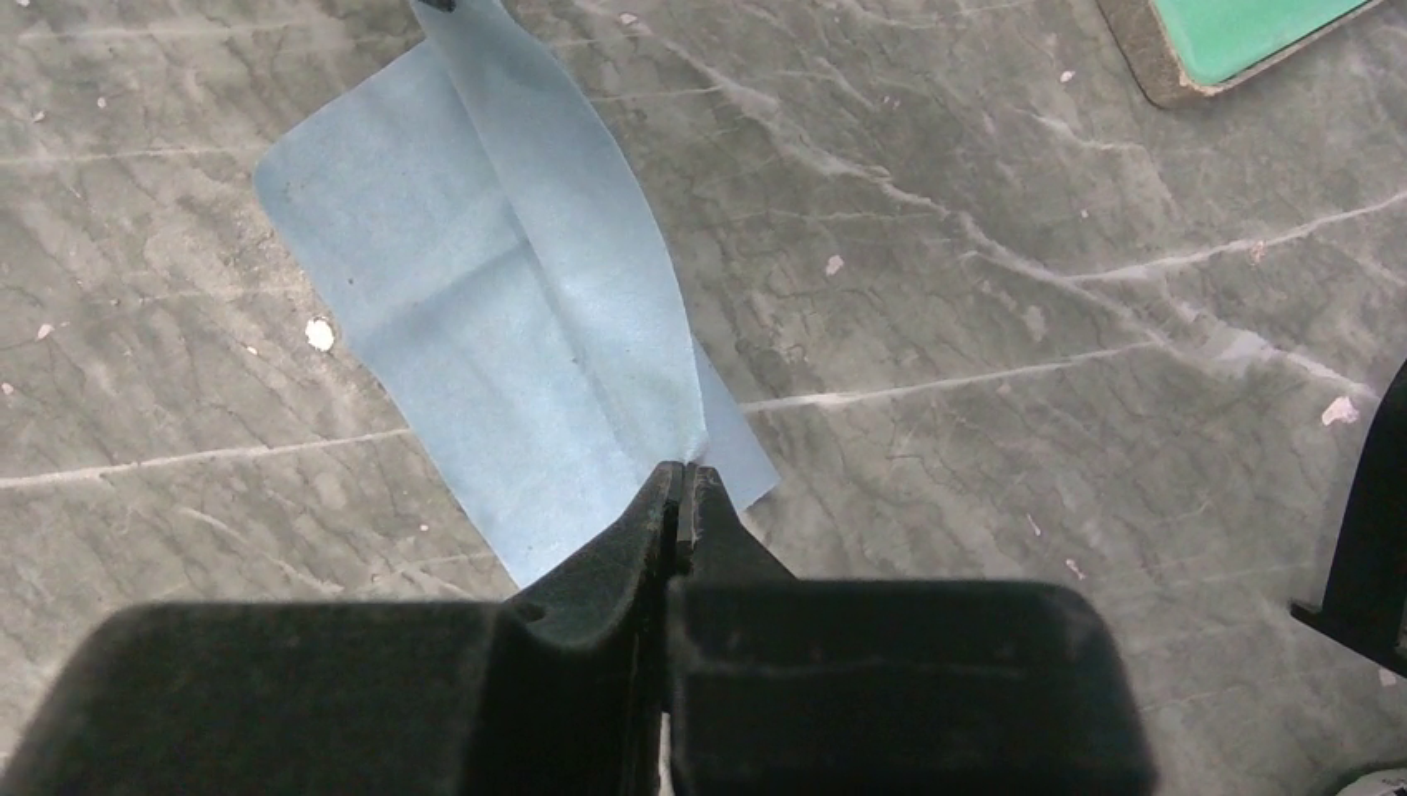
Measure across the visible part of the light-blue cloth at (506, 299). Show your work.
Physical size ≈ 8.1 cm
Edge pixels: (378, 377), (649, 213)
Size in the image = sqrt((649 - 378)^2 + (377 - 213)^2) = 317 px
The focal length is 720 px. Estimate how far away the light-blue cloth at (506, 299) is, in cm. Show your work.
Distance from the camera = focal length * physical size / size in the image = 720 * 8.1 / 317 = 18.4 cm
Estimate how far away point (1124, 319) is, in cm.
18.7
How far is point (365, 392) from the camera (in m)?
0.18
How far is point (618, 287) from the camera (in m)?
0.17
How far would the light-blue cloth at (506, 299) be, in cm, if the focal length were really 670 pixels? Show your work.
Distance from the camera = focal length * physical size / size in the image = 670 * 8.1 / 317 = 17.1 cm
